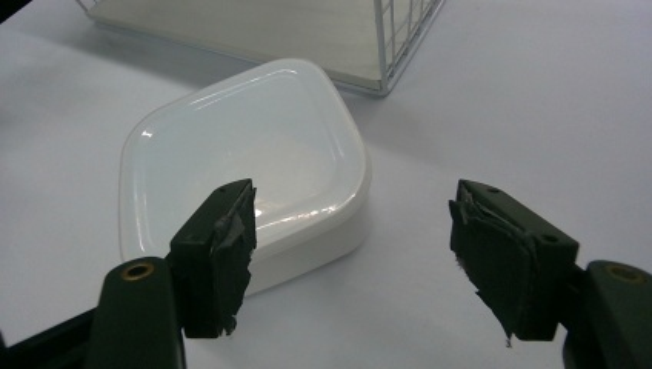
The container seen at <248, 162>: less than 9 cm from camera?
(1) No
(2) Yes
1
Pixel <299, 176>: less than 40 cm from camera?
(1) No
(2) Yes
2
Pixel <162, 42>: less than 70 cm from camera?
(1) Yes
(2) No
1
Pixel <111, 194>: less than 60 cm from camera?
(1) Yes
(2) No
1
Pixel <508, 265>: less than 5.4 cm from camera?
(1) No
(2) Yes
1
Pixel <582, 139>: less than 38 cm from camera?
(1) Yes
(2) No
1
